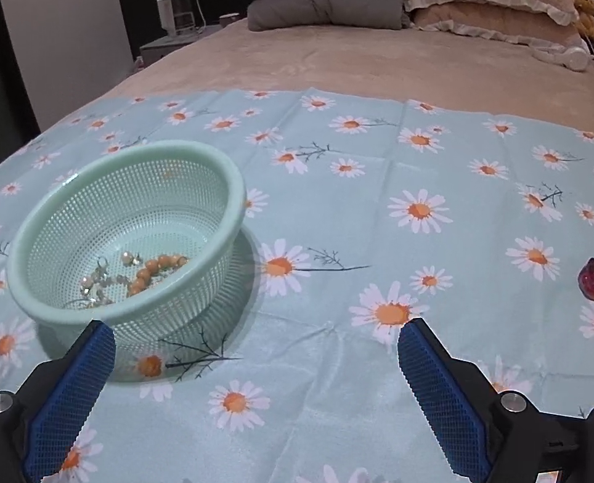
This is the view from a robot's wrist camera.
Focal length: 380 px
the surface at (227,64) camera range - 87.8cm.
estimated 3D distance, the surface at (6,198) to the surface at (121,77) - 188.1cm.
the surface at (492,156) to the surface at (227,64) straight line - 70.3cm.
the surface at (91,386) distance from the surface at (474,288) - 28.5cm.
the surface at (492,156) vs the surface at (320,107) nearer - The surface at (492,156).
